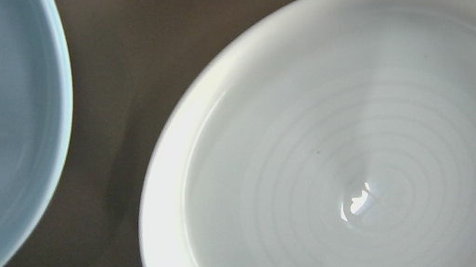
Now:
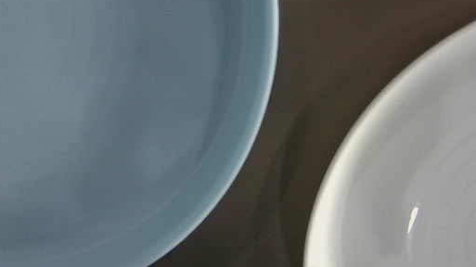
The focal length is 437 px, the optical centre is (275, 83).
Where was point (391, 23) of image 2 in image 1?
[201, 28]
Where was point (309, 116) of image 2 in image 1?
[138, 123]
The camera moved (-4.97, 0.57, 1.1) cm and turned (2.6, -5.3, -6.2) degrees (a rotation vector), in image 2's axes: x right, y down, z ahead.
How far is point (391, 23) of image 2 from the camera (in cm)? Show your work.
Match in image 1: (201, 28)
Lens distortion: small
With the camera's turn undone = (201, 28) rotated by (-2.6, 5.3, 6.2) degrees = (247, 43)
Disparity in x = 247 − 391 = -144 px
Pixels from centre = 247 − 275 = -28 px
Depth = (focal length × move right − pixels from centre × move ahead) / disparity = (437 × (-4.97) − (-28) × 1.1) / (-144) = (-2171.89 − (-30.8)) / (-144) = -2141.09 / (-144) = 14.9 cm
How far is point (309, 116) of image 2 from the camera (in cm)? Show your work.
Match in image 1: (138, 123)
Lens distortion: small
With the camera's turn undone = (138, 123) rotated by (-2.6, 5.3, 6.2) degrees = (176, 129)
Disparity in x = 176 − 309 = -133 px
Pixels from centre = 176 − 275 = -99 px
Depth = (focal length × move right − pixels from centre × move ahead) / disparity = (437 × (-4.97) − (-99) × 1.1) / (-133) = (-2171.89 − (-108.9)) / (-133) = -2062.99 / (-133) = 15.5 cm
